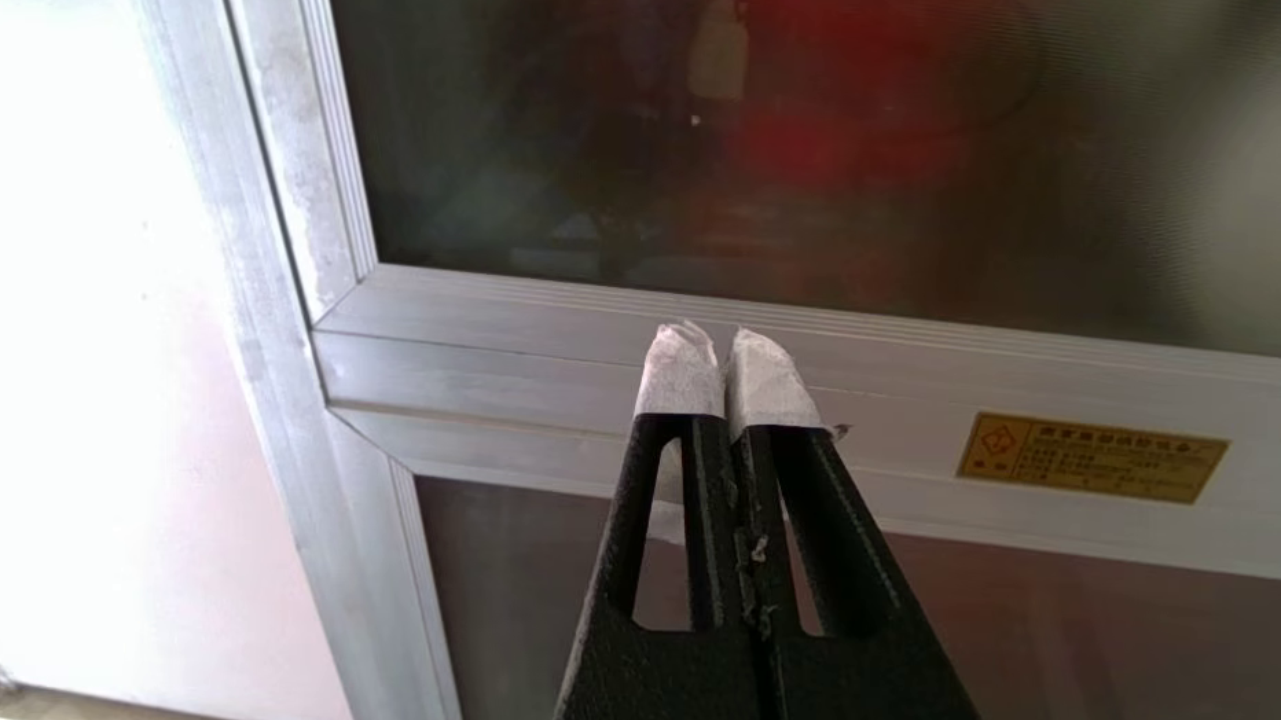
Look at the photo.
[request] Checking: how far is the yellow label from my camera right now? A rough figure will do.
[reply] ~322mm
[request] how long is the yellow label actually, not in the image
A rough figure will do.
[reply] ~90mm
